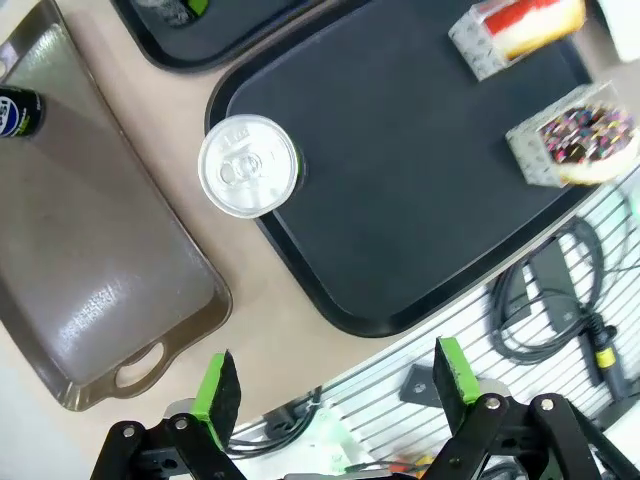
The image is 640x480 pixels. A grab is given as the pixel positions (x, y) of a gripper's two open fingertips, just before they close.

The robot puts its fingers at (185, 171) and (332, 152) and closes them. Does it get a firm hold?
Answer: Yes

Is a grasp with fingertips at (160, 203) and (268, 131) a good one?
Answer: No

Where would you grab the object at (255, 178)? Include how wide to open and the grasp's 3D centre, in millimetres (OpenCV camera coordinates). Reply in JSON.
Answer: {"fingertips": [[254, 103], [259, 227]], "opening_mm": 74, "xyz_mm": [-37, -46, 206]}

